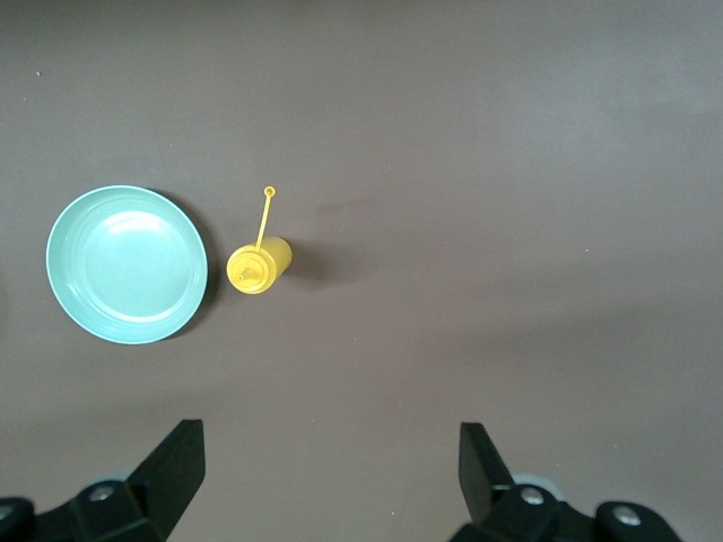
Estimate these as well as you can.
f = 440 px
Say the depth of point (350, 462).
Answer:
about 609 mm
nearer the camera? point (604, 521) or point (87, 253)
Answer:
point (604, 521)
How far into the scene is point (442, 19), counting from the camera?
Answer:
about 522 mm
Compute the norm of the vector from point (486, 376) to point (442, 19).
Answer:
about 457 mm
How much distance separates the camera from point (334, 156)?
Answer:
about 545 mm
